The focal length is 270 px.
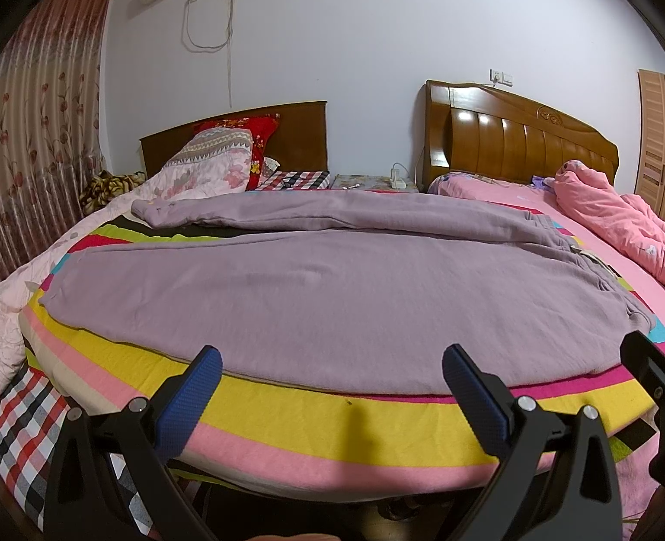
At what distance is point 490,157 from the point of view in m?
1.278

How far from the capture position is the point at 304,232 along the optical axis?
1.162 feet

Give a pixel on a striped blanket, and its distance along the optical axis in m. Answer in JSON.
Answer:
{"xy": [291, 422], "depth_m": 0.141}

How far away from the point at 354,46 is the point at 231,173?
109.0cm

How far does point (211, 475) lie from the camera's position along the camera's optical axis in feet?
0.381

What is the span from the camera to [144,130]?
1531 millimetres

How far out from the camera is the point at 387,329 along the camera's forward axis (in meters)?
0.203

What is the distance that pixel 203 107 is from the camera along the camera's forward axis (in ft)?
4.791

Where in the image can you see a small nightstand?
(373, 184)

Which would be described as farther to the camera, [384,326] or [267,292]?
[267,292]

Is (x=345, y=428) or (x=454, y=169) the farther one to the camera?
(x=454, y=169)

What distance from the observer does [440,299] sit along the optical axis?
0.231 m

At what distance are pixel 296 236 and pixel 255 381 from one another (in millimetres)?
213

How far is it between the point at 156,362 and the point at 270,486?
0.448 feet

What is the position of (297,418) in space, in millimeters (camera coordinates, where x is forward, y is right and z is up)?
(143, -21, -89)

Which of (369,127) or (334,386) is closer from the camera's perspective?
(334,386)

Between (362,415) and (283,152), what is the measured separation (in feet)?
5.539

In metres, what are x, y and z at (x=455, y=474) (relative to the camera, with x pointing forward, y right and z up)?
(0.103, 0.068, -0.111)

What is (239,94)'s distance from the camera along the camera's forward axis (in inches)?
55.45
